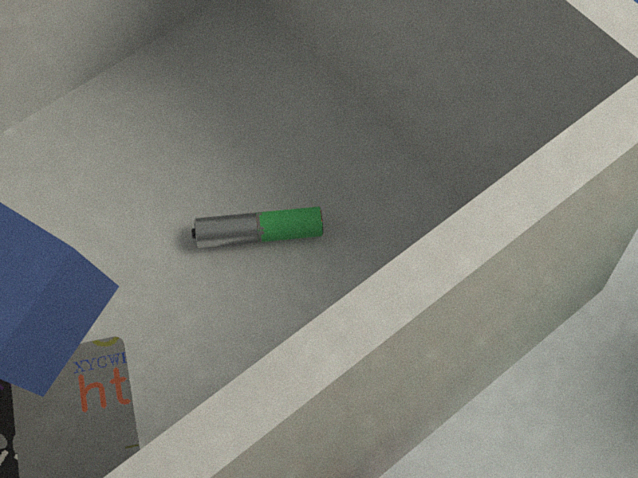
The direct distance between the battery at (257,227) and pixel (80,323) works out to 9.0 cm.
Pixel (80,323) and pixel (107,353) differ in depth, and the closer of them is pixel (80,323).
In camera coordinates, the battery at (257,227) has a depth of 35.2 cm.
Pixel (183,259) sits 35.7 cm from the camera.
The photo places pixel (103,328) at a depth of 34.4 cm.
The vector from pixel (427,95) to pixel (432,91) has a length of 0.4 cm.
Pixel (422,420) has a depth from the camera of 30.5 cm.
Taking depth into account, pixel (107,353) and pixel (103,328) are 1.0 cm apart.
